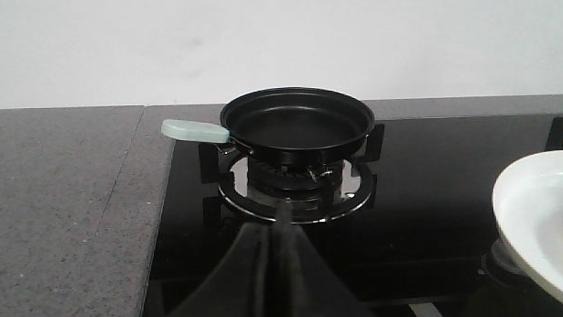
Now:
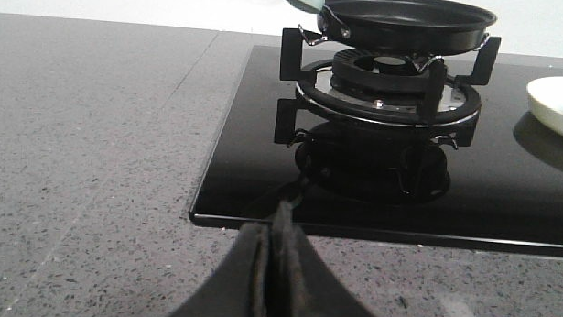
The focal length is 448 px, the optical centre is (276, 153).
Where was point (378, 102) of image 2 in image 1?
[287, 199]
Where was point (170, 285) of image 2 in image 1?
out of view
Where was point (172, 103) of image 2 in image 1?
[106, 221]
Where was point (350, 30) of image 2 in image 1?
[254, 150]
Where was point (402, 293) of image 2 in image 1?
out of view
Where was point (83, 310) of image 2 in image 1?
out of view
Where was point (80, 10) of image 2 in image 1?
[2, 100]
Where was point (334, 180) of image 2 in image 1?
hidden
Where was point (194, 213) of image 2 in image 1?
out of view
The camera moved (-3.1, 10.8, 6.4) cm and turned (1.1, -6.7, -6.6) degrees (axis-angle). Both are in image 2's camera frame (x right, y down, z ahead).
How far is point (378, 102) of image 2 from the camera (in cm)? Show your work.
Match in image 1: (287, 199)
Lens distortion: small
Corrected for the turn = (287, 199) rotated by (-1.1, 6.7, 6.6) degrees = (334, 212)
Parallax in y = 212 − 102 = 110 px
Pixels from centre = 212 − 153 = 59 px
Depth = (focal length × move down − pixels from centre × move ahead) / parallax = (448 × 10.8 − 59 × 6.4) / 110 = (4838.4 − 377.6) / 110 = 4460.8 / 110 = 40.6 cm
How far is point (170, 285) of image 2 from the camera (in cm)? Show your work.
Match in image 1: out of view, so can't triangulate
Depth ≈ 20.5 cm
